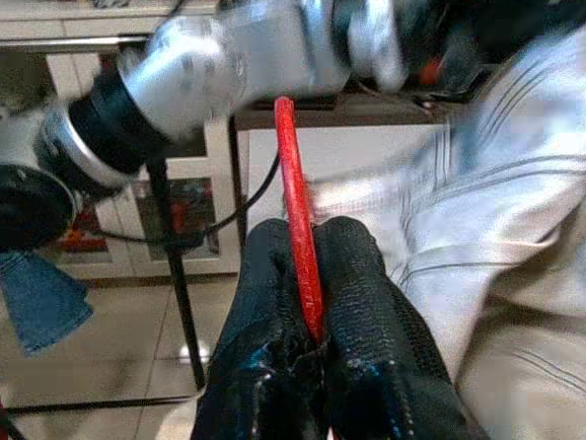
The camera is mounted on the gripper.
camera to the point at [1, 232] distance pls
a) 24 centimetres b) 45 centimetres
=> a) 24 centimetres
I'd like the distance from the camera to the point at [128, 21].
a) 92 centimetres b) 181 centimetres
=> a) 92 centimetres
The point at [307, 290] or the point at [142, 419], which one's closer?
a) the point at [142, 419] b) the point at [307, 290]
=> b) the point at [307, 290]
From the camera's point of view, is the point at [121, 18] or the point at [398, 43] farther away?
a) the point at [121, 18] b) the point at [398, 43]
=> a) the point at [121, 18]
How far does the point at [307, 290] sit from the point at [121, 18]?
a) 105 centimetres b) 170 centimetres
=> a) 105 centimetres
Would the point at [88, 31] be more than 50 centimetres from the camera in this shot?
a) No b) Yes
=> b) Yes
So how far is the point at [128, 21] from the point at [88, 31]?
a) 18 centimetres b) 10 centimetres
=> b) 10 centimetres
